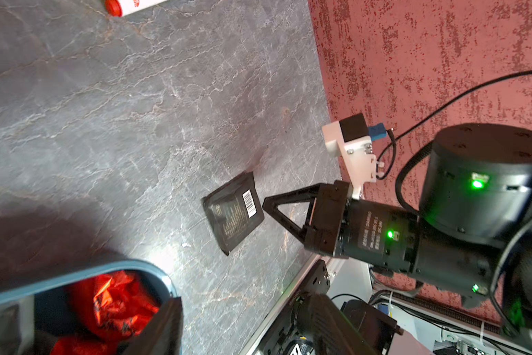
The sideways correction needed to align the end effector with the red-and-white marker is 0.11 metres to the left.
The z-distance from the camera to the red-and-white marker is 0.21 metres.
